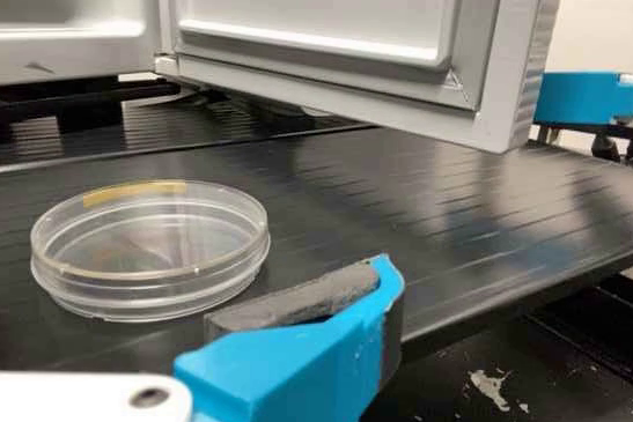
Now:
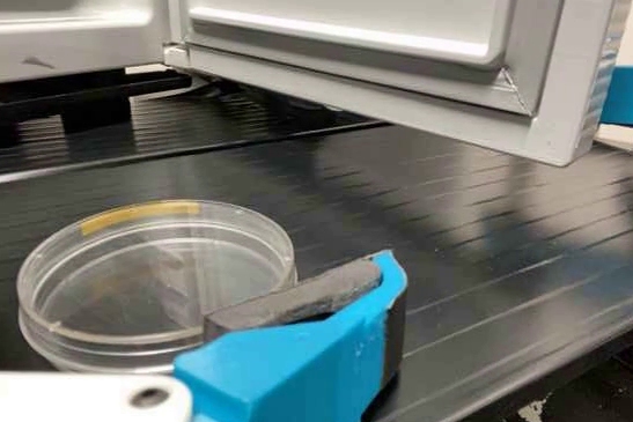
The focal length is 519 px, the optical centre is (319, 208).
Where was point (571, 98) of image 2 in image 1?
[505, 95]
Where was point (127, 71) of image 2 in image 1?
[120, 78]
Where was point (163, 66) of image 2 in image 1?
[154, 74]
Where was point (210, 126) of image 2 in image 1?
[197, 129]
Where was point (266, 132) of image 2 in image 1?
[249, 134]
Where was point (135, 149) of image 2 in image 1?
[127, 147]
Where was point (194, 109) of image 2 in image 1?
[183, 114]
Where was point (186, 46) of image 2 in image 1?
[176, 56]
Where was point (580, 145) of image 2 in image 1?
[515, 135]
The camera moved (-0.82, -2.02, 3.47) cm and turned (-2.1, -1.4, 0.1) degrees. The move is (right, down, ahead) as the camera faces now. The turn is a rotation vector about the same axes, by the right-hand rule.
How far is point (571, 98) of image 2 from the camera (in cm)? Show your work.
Match in image 1: (505, 95)
Lens distortion: small
Corrected for the turn = (505, 95) rotated by (2.1, 1.4, -0.1) degrees = (521, 73)
Disparity in x = 521 − 571 = -50 px
Pixels from centre = 521 − 319 = 202 px
Depth = (focal length × move right − pixels from centre × move ahead) ÷ disparity = (519 × (-0.82) − 202 × 3.47) ÷ (-50) = (-425.58 − 700.94) ÷ (-50) = -1126.52 ÷ (-50) = 22.5 cm
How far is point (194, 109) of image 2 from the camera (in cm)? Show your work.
Match in image 1: (183, 114)
Lens distortion: small
Corrected for the turn = (183, 114) rotated by (2.1, 1.4, -0.1) degrees = (195, 95)
Disparity in y = 95 − 109 = -14 px
Pixels from centre = 95 − 208 = -113 px
Depth = (focal length × move down − pixels from centre × move ahead) ÷ disparity = (519 × (-2.02) − (-113) × 3.47) ÷ (-14) = (-1048.38 − (-392.11)) ÷ (-14) = -656.27 ÷ (-14) = 46.9 cm
